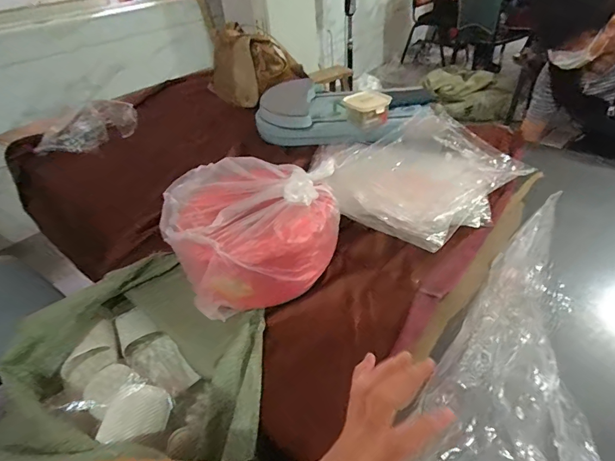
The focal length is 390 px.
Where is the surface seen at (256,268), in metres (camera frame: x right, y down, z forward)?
(-0.079, 0.059, 0.602)

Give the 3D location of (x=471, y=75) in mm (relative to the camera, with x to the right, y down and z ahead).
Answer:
(1011, -956, 2404)

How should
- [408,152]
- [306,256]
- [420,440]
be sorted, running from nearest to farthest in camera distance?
[420,440] → [306,256] → [408,152]

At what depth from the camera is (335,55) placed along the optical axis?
2.650 metres

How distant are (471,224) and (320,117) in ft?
1.710

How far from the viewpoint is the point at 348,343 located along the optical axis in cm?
58.9

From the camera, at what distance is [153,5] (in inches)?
77.17

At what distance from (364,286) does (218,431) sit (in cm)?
32.1

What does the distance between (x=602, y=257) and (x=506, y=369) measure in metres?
0.653

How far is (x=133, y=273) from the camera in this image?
70.7 cm

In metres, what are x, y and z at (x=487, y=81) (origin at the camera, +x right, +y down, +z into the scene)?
(1.103, -0.911, 2.384)

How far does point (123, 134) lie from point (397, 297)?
3.166ft

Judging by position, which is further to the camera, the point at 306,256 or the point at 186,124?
the point at 186,124

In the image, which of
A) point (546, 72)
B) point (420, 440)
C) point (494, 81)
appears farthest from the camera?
point (494, 81)

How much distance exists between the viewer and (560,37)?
98.4 cm

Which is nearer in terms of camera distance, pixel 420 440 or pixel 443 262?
pixel 420 440

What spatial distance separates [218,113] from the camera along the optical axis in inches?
52.81

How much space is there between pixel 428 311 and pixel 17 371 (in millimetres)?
673

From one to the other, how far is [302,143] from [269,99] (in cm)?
20.9

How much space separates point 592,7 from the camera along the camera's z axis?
2.997 feet

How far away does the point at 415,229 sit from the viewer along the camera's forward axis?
689 millimetres

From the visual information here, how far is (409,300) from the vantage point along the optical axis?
64.4 cm
